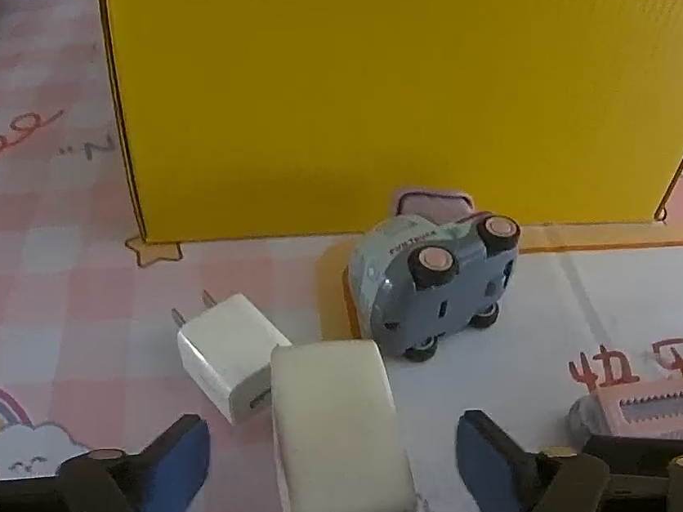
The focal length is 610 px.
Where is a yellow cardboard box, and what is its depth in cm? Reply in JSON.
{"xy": [401, 99], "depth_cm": 20.3}
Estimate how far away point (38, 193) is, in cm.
25.7
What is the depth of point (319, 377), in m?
0.157
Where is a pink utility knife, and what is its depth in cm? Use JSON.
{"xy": [662, 409], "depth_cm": 18.4}
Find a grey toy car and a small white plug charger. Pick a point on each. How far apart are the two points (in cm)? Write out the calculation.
Grey toy car: at (430, 287), depth ≈ 18.6 cm
Small white plug charger: at (229, 356), depth ≈ 17.8 cm
Gap in the image plane ≈ 6.4 cm
Depth gap = 18.6 - 17.8 = 0.8 cm
Total distance = √(gap in the image plane² + depth gap²) = √(6.4² + 0.8²) = 6.4 cm
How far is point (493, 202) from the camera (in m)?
0.247
